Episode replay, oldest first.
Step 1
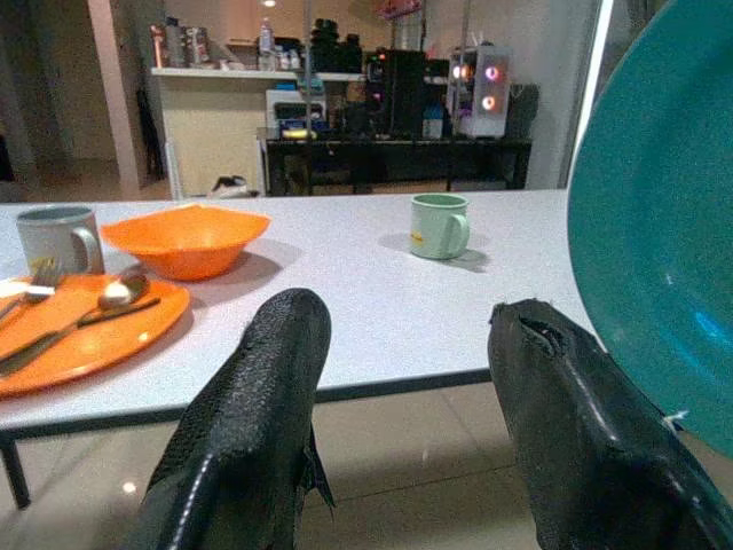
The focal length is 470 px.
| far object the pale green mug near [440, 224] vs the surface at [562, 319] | The pale green mug near [440, 224]. |
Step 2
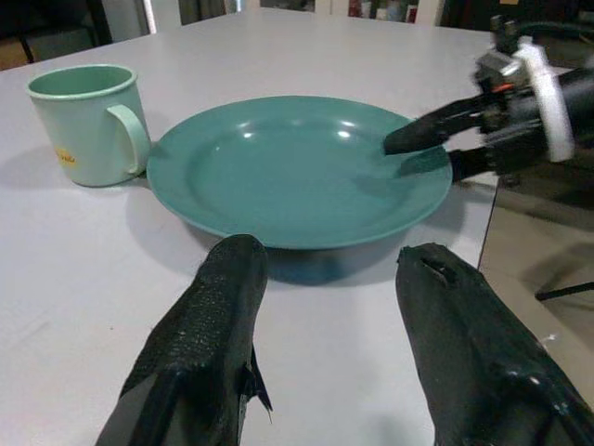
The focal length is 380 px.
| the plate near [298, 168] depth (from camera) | 0.323 m. |
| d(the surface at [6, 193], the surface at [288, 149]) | 0.240 m. |
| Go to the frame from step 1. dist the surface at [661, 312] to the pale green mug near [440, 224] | 0.461 m. |
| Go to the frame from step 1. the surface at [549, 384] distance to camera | 0.072 m. |
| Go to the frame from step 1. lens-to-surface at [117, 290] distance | 0.467 m. |
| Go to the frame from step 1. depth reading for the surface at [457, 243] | 0.641 m. |
